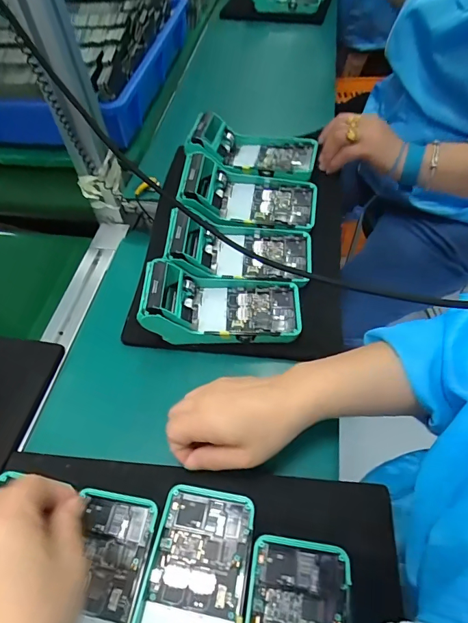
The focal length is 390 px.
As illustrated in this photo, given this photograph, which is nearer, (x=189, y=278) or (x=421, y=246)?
(x=189, y=278)

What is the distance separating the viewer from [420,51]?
0.502 meters

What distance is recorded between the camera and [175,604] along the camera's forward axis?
0.948 ft

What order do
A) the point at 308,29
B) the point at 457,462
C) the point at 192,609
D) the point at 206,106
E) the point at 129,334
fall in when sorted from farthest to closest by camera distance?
the point at 206,106 > the point at 308,29 > the point at 129,334 > the point at 192,609 > the point at 457,462

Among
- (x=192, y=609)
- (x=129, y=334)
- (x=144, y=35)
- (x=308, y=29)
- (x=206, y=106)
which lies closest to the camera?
(x=192, y=609)

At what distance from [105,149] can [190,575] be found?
0.466m

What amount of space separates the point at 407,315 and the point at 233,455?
21.63 inches

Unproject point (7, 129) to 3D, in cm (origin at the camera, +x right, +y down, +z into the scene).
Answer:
(-32.8, -26.4, 56.7)

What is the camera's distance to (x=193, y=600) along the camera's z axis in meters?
0.290

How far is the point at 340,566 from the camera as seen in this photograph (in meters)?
0.296

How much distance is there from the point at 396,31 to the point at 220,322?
42.8 cm

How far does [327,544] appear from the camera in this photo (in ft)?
0.995

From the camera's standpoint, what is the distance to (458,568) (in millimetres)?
211

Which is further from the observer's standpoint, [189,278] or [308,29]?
[308,29]

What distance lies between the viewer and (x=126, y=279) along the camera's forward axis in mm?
505

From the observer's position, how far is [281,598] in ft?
0.946

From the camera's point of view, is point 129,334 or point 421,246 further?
point 421,246

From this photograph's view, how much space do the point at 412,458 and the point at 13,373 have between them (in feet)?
1.389

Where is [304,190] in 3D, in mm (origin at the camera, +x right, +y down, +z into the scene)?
(90, -155, 498)

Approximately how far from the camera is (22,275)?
1.975ft

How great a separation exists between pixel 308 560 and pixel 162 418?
21.6cm

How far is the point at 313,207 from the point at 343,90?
2.511 feet

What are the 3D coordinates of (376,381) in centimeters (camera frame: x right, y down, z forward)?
(12.1, 6.0, 33.2)
